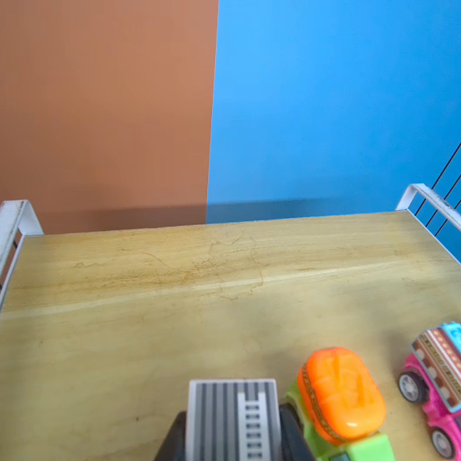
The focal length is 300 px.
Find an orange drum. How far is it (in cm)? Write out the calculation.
Pixel: (343, 399)
Endpoints: (306, 411), (371, 378)
Apparent size = √((371 - 306)² + (411 - 378)²) = 73 px
Physical size ≈ 2.6 cm
Depth = focal length × physical size / apparent size = 300 × 2.6 / 73 = 10.7 cm
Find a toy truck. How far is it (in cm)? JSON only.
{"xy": [457, 378], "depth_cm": 11.8}
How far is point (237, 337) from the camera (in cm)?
15.4
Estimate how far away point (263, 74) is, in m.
0.259
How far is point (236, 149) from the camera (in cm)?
30.1
